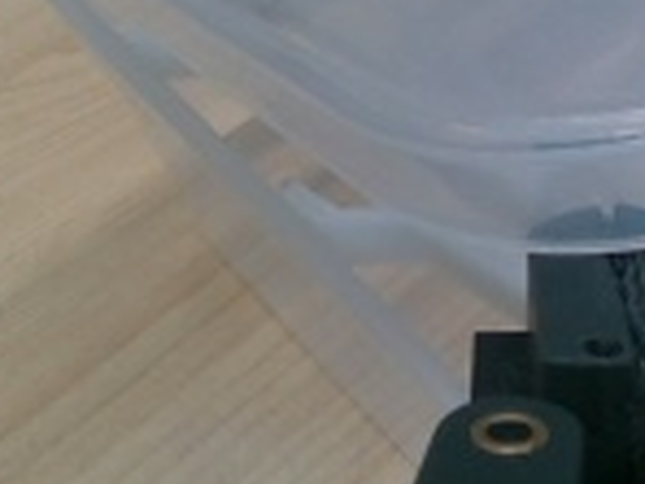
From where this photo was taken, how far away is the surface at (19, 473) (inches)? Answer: The surface at (19, 473) sits about 10 inches away.
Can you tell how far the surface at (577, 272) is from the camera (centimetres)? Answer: Somewhere near 10 centimetres.
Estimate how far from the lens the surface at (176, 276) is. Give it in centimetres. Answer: Depth: 28 centimetres.
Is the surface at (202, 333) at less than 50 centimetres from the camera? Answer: Yes.
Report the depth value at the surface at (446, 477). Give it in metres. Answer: Looks like 0.07 metres.
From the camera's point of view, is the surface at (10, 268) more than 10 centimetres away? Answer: Yes.
